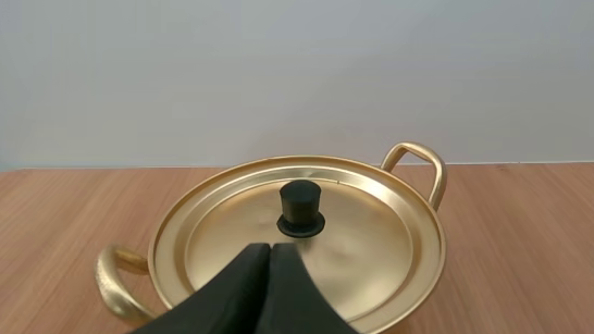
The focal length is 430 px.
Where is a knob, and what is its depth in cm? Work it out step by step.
Position in the image: (301, 208)
Endpoints: (300, 180), (300, 237)
Span in the image = 237 - 180 = 57 px
Actual span ≈ 3.2 cm
Distance = focal length · actual span / span in the image = 430 · 3.2 / 57 = 24.1 cm
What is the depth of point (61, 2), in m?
0.357
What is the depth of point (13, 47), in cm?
37.7
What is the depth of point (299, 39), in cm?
37.7
